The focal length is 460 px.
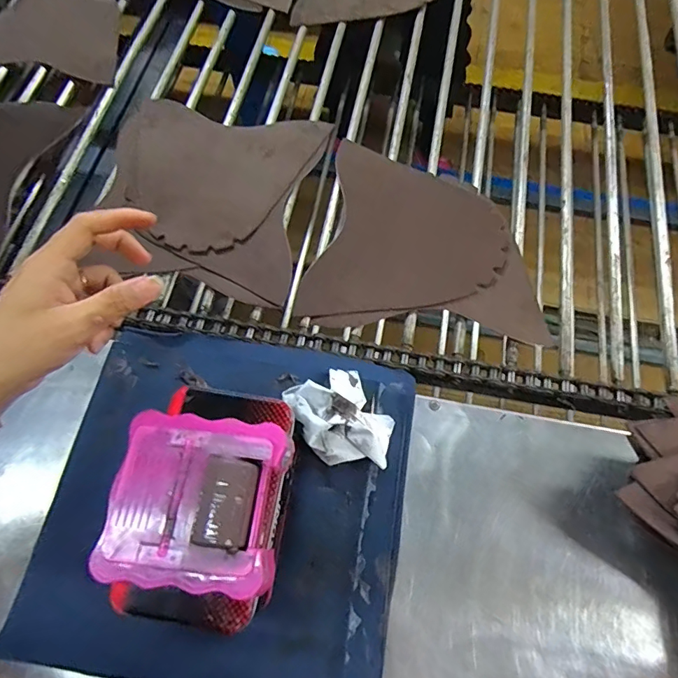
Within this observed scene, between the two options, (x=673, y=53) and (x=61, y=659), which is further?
(x=673, y=53)

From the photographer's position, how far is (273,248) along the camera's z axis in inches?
21.10

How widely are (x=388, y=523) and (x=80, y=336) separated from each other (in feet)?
0.962

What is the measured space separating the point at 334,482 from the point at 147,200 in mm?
409

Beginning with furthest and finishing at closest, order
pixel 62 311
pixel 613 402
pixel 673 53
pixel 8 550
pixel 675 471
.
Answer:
1. pixel 673 53
2. pixel 613 402
3. pixel 8 550
4. pixel 675 471
5. pixel 62 311

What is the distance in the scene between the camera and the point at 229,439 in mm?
317

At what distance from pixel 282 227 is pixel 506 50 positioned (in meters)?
0.929

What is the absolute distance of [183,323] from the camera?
52.3cm

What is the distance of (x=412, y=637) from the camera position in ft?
1.268

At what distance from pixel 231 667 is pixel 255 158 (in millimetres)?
536

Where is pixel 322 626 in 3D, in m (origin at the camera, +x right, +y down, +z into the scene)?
(-0.013, 0.234, 0.378)

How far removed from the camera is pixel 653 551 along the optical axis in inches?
16.00

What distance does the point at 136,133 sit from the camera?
604mm

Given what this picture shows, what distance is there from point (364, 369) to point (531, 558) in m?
0.229

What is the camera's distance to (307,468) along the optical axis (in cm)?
42.7

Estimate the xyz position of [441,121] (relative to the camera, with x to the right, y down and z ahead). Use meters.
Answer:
(0.141, -0.300, 0.636)

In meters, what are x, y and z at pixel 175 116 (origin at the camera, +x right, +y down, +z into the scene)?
(-0.216, -0.295, 0.623)

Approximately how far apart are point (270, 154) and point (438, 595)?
20.84 inches

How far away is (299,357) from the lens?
0.490 metres

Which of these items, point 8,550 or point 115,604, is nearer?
point 115,604

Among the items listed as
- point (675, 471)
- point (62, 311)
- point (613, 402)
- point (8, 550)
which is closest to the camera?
point (62, 311)

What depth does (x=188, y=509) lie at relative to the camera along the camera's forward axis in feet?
0.984

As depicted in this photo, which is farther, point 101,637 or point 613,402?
point 613,402
